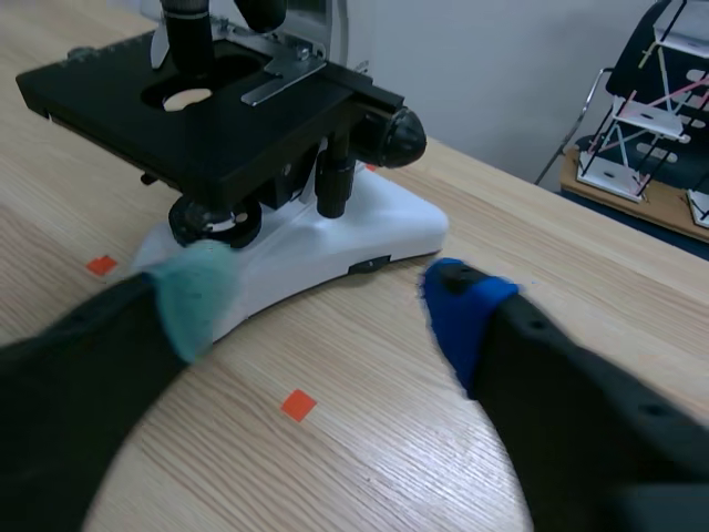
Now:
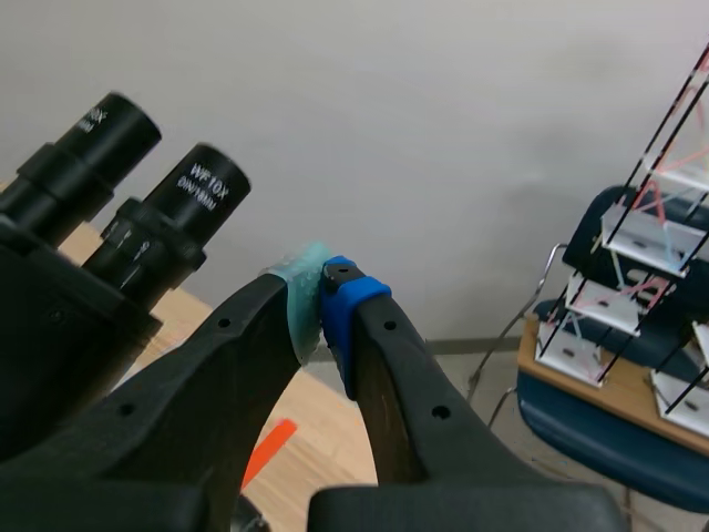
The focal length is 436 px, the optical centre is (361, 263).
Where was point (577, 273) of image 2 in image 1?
[619, 97]
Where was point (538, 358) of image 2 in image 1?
[580, 177]
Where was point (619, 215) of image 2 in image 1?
[676, 8]
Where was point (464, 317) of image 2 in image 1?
[500, 168]
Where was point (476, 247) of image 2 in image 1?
[516, 88]
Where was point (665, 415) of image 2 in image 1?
[700, 221]
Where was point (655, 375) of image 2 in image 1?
[692, 193]
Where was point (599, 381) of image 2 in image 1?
[639, 195]
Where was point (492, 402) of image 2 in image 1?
hidden
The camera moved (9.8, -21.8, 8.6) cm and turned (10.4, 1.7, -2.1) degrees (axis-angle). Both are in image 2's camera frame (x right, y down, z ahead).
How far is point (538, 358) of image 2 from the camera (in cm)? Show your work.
Same point in image 1: (580, 177)
Lens distortion: small
Corrected for the turn = (580, 177) rotated by (-10.4, -1.7, 2.1) degrees = (562, 265)
Parallax in y = 265 − 358 = -93 px
Pixels from centre = 265 − 263 = 2 px
Depth = (focal length × move down − pixels from centre × move ahead) / parallax = (436 × (-21.8) − 2 × 8.6) / (-93) = (-9504.8 − 17.2) / (-93) = -9522 / (-93) = 102.4 cm
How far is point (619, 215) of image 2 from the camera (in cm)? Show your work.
Same point in image 1: (676, 8)
Lens distortion: small
Corrected for the turn = (676, 8) rotated by (-10.4, -1.7, 2.1) degrees = (640, 119)
Parallax in y = 119 − 215 = -96 px
Pixels from centre = 119 − 263 = -144 px
Depth = (focal length × move down − pixels from centre × move ahead) / parallax = (436 × (-21.8) − (-144) × 8.6) / (-96) = (-9504.8 − (-1238.4)) / (-96) = -8266.4 / (-96) = 86.1 cm
